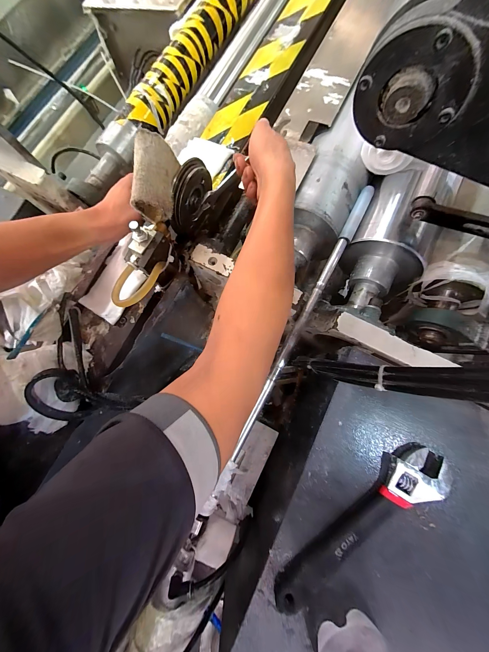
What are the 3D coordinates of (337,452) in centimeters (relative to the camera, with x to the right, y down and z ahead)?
(11.6, 15.7, 28.5)

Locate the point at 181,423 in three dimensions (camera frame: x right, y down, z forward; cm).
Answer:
(-4.0, 6.2, 14.6)

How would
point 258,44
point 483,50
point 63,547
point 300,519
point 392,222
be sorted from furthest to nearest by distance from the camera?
point 258,44, point 392,222, point 300,519, point 483,50, point 63,547

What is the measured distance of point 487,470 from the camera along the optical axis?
11.07 inches

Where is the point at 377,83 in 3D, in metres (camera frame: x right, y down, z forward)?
(0.098, -0.179, 0.169)

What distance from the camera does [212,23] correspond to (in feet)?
1.608

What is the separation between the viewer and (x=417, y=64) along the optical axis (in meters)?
0.152

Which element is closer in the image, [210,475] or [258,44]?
[210,475]

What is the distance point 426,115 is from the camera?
17.2 cm

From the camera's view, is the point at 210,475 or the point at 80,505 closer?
the point at 80,505

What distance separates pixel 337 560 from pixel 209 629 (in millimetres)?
667

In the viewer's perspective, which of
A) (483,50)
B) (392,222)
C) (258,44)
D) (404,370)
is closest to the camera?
(483,50)

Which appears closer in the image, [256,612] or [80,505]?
[80,505]

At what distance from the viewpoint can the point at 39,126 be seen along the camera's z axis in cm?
61.8

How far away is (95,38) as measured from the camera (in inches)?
27.41

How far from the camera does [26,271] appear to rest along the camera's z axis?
28.3cm

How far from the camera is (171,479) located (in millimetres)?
130

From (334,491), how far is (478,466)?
181 mm

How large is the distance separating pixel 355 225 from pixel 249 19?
1.695 ft

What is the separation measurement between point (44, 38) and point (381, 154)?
1.065m

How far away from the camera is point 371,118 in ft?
0.615

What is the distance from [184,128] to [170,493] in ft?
1.789

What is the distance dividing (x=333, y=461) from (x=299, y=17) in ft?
2.663
